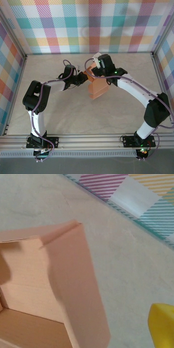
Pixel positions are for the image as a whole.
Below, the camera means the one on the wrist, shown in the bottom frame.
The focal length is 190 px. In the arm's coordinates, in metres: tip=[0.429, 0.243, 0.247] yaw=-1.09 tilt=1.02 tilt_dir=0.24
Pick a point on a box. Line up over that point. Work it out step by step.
Box: at (35, 286)
Going straight down, the gripper lands at: (29, 332)
Error right in the image ≈ 0.000 m
Error up in the image ≈ 0.042 m
Image right, in the arm's axes = (cos(yaw), sin(yaw)) = (cos(-1.09), sin(-1.09)) = (0.462, -0.887)
Image up, in the arm's axes = (-sin(yaw), cos(yaw)) = (0.887, 0.462)
Move = error right * image right + error up * image up = 0.000 * (0.462, -0.887) + 0.042 * (0.887, 0.462) = (0.037, 0.019) m
Target = tip + move = (0.429, 0.243) + (0.037, 0.019) = (0.466, 0.262) m
Length of the move = sqrt(0.037^2 + 0.019^2) = 0.042 m
Lined up to begin with (within 0.02 m)? 0.042 >= 0.02, so no
